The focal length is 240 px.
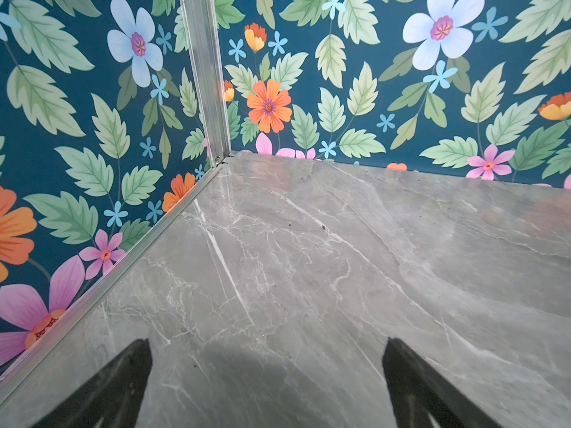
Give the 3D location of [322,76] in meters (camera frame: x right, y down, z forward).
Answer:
(0.058, -0.211, 0.399)

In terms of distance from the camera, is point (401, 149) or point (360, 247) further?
point (401, 149)

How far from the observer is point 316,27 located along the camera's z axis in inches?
14.45

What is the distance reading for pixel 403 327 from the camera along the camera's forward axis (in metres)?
0.202

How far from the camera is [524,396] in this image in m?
0.170

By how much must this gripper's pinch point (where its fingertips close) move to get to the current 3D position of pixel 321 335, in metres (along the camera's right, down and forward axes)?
(0.035, 0.040, 0.102)

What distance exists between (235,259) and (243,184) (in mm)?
150

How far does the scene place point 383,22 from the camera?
1.141 feet

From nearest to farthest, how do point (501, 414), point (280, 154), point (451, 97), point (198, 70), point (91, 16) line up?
point (501, 414), point (91, 16), point (451, 97), point (198, 70), point (280, 154)

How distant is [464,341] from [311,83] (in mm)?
379

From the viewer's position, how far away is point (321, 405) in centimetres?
15.9

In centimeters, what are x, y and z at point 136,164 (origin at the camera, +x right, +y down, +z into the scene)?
(-21.3, -6.6, 32.7)

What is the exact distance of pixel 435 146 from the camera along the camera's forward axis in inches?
16.28

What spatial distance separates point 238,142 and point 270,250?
1.011 ft

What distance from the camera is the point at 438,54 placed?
35.3cm

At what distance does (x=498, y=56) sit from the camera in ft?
1.119

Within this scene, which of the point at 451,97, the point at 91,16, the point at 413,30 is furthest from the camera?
the point at 451,97

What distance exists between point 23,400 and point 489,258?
0.417 meters

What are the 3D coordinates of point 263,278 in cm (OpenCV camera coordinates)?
(-2.3, 6.0, 23.7)

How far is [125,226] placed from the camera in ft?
1.056

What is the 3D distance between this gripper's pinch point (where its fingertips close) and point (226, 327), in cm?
11.8

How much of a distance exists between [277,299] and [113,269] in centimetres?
20.5

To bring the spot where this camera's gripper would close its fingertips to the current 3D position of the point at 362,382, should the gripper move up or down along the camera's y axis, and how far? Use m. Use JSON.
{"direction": "down", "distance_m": 0.059}

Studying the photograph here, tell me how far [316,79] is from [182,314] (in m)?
0.379

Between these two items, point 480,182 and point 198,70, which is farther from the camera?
point 198,70

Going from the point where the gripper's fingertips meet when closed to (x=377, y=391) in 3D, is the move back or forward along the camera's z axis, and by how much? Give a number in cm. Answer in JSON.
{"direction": "forward", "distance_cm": 7.4}
